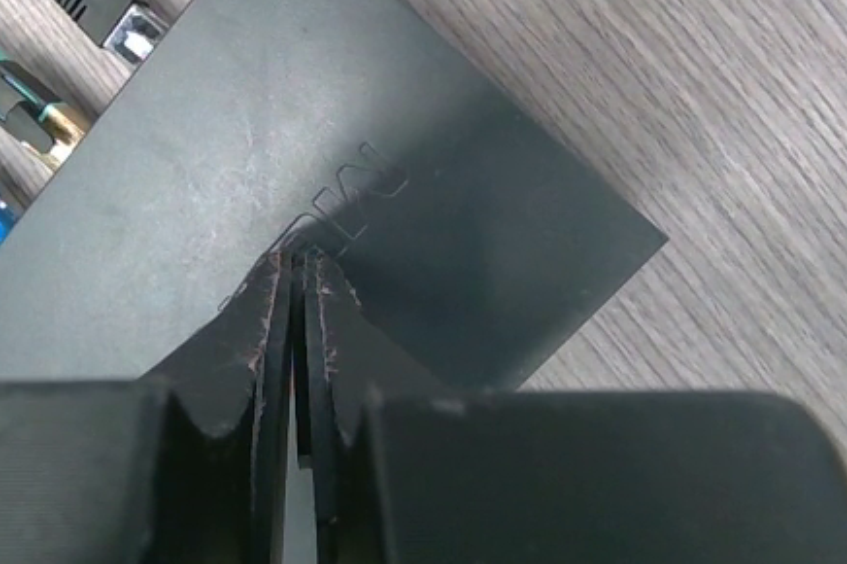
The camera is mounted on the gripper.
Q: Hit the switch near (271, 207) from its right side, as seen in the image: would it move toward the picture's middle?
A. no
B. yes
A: A. no
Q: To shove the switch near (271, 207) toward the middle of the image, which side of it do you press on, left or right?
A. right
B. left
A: B. left
